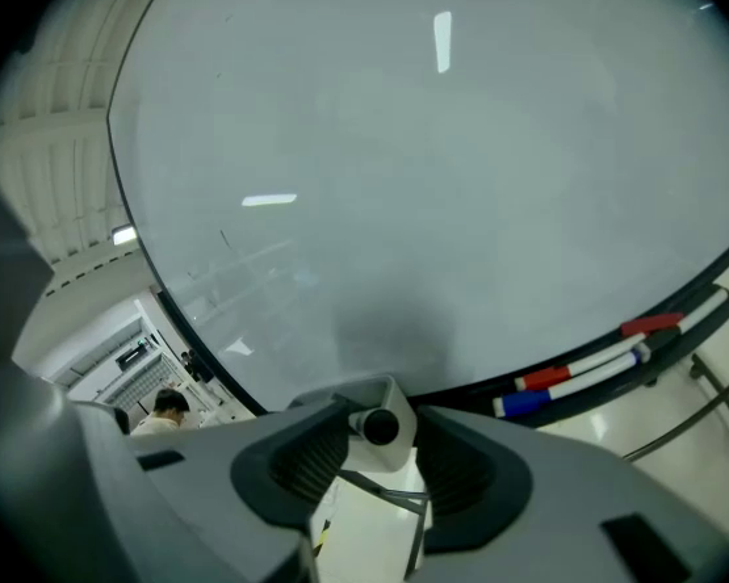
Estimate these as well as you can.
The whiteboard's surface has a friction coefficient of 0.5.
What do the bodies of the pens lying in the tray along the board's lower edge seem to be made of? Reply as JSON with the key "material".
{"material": "plastic"}
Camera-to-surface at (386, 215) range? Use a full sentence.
The camera's distance to the surface at (386, 215) comes out to 11.3 cm.
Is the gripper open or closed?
It is open.
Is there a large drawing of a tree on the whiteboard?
No, there is no drawing of a tree on the whiteboard.
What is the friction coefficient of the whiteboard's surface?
It is 0.5.
